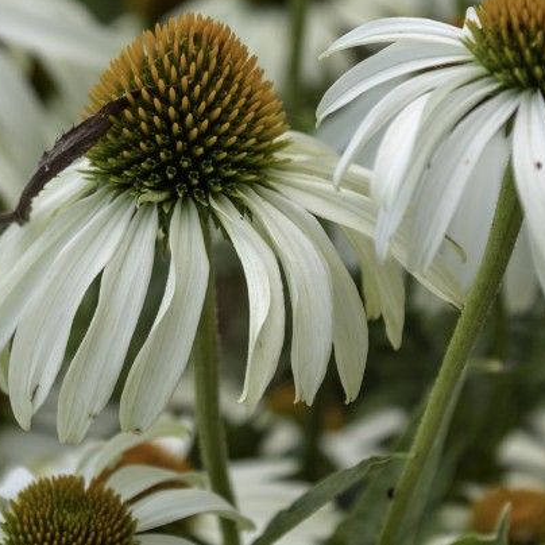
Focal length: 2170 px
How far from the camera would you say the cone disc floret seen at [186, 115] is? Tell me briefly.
37.7 centimeters, roughly.
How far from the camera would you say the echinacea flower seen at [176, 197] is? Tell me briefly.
37.1 centimeters, roughly.
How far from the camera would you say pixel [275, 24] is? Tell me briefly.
70.8 centimeters, roughly.
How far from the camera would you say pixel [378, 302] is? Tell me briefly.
38.1 centimeters, roughly.
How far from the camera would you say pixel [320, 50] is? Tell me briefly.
68.0 centimeters, roughly.
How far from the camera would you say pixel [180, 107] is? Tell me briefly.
37.8 centimeters, roughly.
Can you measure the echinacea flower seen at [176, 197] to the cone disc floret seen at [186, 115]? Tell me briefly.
Roughly 1.5 centimeters in a straight line.
